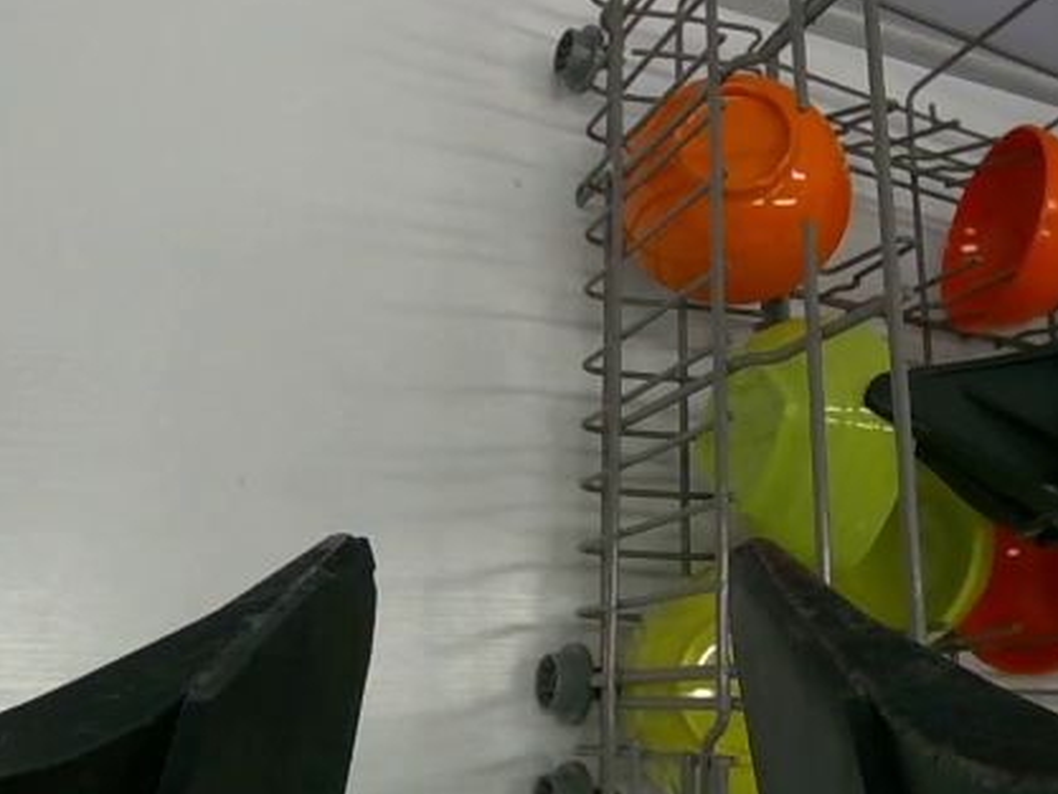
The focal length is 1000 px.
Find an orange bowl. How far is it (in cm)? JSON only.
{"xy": [1028, 239], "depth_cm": 51.1}
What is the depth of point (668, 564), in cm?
49.4
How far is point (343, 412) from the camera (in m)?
0.448
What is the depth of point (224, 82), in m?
0.461
